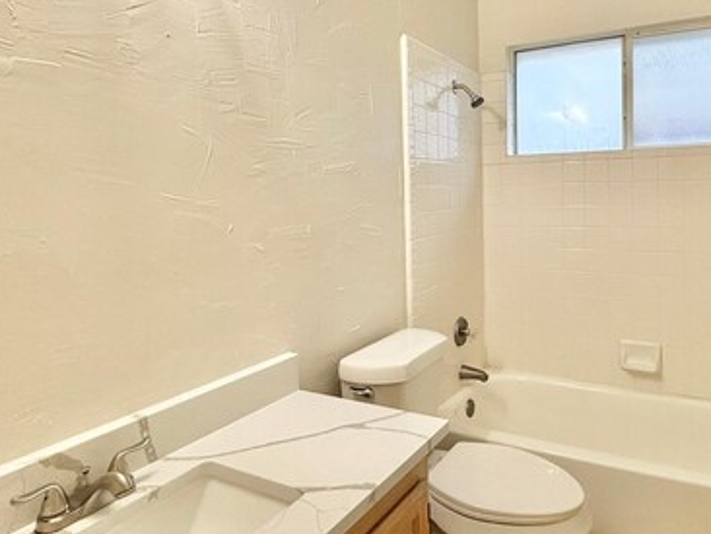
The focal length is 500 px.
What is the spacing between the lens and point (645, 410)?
212 cm

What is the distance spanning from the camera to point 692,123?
1.97 metres

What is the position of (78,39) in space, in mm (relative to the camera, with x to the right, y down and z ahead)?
(-486, -422, 980)

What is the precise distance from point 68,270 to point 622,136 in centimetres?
220

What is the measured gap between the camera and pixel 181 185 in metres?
1.17

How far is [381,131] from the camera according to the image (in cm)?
174

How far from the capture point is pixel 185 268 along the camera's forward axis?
1200 mm

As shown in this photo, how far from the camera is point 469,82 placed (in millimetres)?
2308

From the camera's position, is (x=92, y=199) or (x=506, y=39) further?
(x=506, y=39)

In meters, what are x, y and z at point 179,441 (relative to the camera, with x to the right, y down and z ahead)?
(-0.35, 0.35, 1.20)

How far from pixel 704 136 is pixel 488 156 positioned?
1.02 meters

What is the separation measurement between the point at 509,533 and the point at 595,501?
509mm

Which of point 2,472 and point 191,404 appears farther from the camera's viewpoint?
point 191,404

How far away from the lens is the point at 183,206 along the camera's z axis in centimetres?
118

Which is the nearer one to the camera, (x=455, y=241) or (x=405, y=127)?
(x=405, y=127)

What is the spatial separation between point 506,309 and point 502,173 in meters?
0.70

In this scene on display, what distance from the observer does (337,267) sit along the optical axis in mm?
1599

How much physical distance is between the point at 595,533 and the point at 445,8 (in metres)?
2.18

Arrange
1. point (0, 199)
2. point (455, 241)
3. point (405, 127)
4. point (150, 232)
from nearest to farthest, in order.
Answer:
1. point (0, 199)
2. point (150, 232)
3. point (405, 127)
4. point (455, 241)

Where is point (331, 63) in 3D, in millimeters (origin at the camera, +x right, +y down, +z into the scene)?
(-62, -634, 1512)

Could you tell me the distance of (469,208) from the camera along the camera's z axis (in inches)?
93.5

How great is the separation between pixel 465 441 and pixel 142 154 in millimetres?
1449

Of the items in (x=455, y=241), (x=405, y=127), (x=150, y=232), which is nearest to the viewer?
(x=150, y=232)
